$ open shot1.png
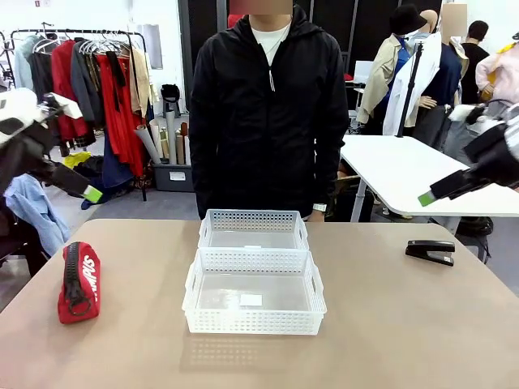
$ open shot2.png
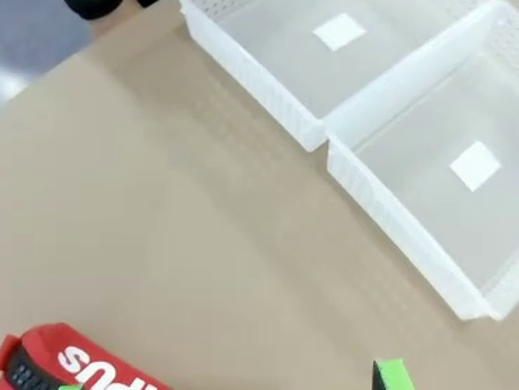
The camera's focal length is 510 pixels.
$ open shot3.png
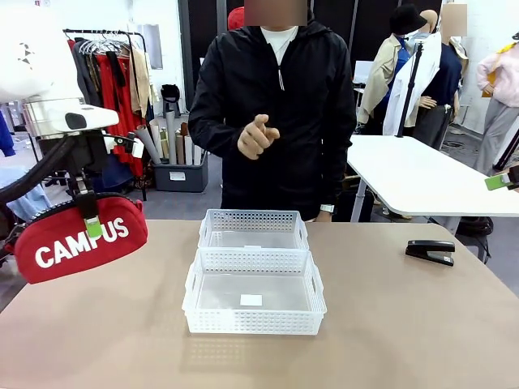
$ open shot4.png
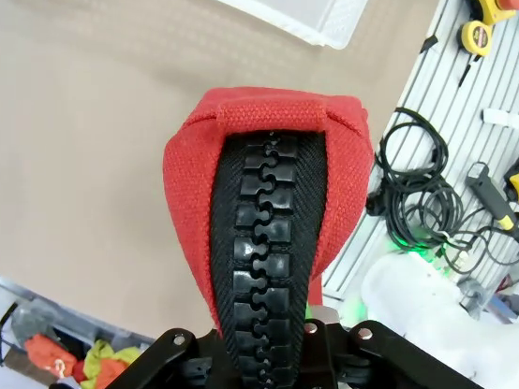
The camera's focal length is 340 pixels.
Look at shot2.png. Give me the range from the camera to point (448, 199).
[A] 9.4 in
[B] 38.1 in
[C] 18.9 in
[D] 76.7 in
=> [C]
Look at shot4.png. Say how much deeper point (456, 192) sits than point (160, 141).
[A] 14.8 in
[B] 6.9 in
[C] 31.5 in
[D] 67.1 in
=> [B]
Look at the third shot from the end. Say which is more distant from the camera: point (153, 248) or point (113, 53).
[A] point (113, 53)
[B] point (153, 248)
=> [A]
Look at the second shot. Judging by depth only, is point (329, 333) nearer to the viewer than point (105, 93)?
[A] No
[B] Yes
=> [B]
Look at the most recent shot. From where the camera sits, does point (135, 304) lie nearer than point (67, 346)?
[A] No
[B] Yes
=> [B]
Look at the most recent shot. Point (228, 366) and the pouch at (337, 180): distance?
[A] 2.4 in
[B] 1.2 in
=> [A]
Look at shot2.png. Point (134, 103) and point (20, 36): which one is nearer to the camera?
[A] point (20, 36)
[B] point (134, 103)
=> [B]
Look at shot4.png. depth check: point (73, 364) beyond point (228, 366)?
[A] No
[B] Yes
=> [B]
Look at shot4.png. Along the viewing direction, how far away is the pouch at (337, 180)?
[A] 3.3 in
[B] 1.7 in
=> [A]
